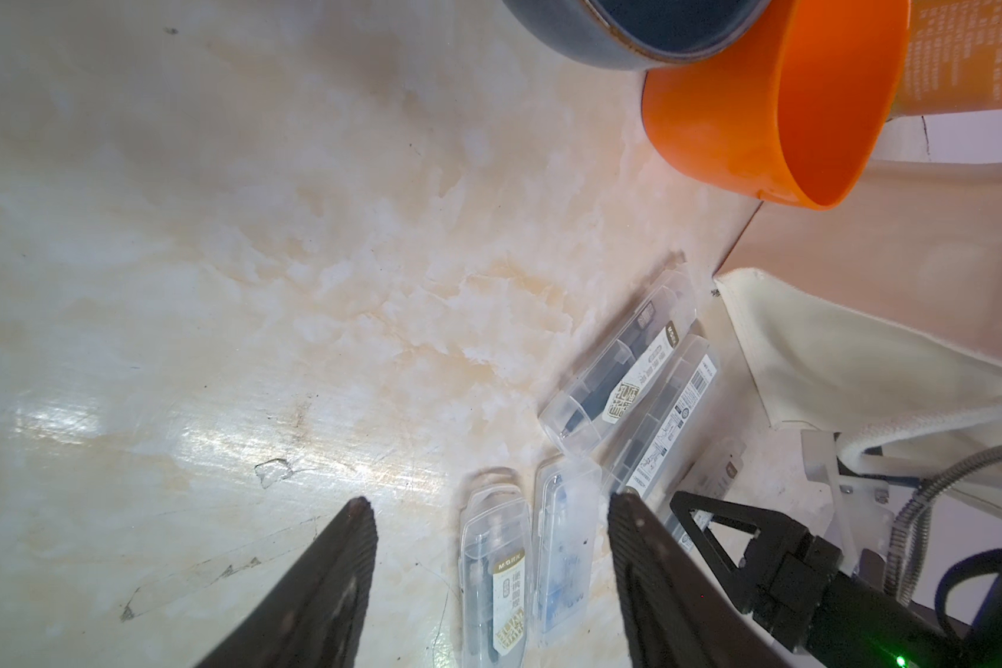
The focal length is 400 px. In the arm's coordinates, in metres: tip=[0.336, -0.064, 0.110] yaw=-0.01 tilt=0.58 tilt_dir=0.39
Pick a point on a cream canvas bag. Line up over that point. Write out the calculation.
Cream canvas bag: pixel (835, 353)
Where the gripper would land: (375, 372)
Offset right in the image ≈ 0.294 m
Offset up in the image ≈ -0.029 m, after correcting for the viewing angle (in raw pixels, the point is above the landing spot)
Image right, in the arm's axes = (cos(yaw), sin(yaw)) = (cos(-0.01), sin(-0.01)) = (1.000, -0.010)
Image up, in the arm's axes = (-sin(yaw), cos(yaw)) = (0.010, 1.000)
Move = offset right × image right + offset up × image up = 0.294 × (1.000, -0.010) + (-0.029) × (0.010, 1.000) = (0.294, -0.032) m
New position = tip + move = (0.336, -0.064) + (0.294, -0.032) = (0.630, -0.096) m
Distance to move = √(0.294² + (-0.032)²) = 0.296 m
Lined up already (within 0.02 m)? 0.296 ≥ 0.02, so no
